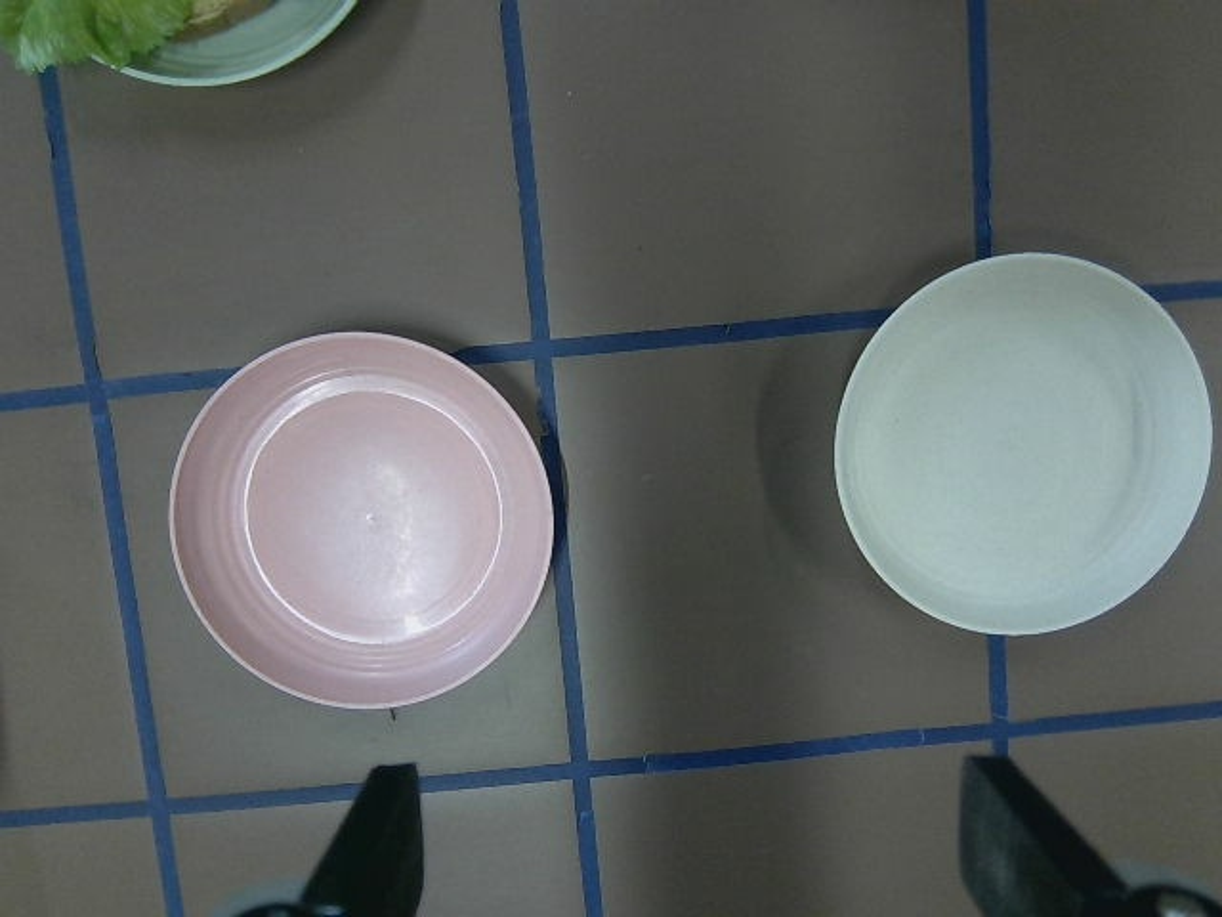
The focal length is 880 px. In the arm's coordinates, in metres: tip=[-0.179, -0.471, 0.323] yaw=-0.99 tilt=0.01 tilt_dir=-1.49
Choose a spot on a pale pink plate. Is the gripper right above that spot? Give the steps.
Pale pink plate: at (361, 518)
Going straight down, the gripper lands at: (632, 497)
Offset right in the image ~ -0.150 m
Offset up in the image ~ -0.010 m
Image right, in the arm's axes = (cos(yaw), sin(yaw)) = (cos(-0.99), sin(-0.99)) = (0.549, -0.836)
Image up, in the arm's axes = (-sin(yaw), cos(yaw)) = (0.836, 0.549)
Move = offset right * image right + offset up * image up = -0.150 * (0.549, -0.836) + (-0.010) * (0.836, 0.549) = (-0.091, 0.120) m
Goal = tip + move = (-0.179, -0.471) + (-0.091, 0.120) = (-0.270, -0.351) m
Distance to move = sqrt((-0.091)**2 + 0.120**2) = 0.151 m
Lined up (within 0.02 m)? 0.151 >= 0.02, so no
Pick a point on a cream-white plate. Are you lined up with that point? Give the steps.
Cream-white plate: at (1022, 440)
Going straight down, the gripper lands at: (632, 497)
Offset right in the image ~ 0.214 m
Offset up in the image ~ 0.031 m
Image right, in the arm's axes = (cos(yaw), sin(yaw)) = (cos(-0.99), sin(-0.99)) = (0.549, -0.836)
Image up, in the arm's axes = (-sin(yaw), cos(yaw)) = (0.836, 0.549)
Move = offset right * image right + offset up * image up = 0.214 * (0.549, -0.836) + 0.031 * (0.836, 0.549) = (0.143, -0.162) m
Goal = tip + move = (-0.179, -0.471) + (0.143, -0.162) = (-0.036, -0.633) m
Distance to move = sqrt(0.143**2 + (-0.162)**2) = 0.216 m
Lined up (within 0.02 m)? 0.216 >= 0.02, so no
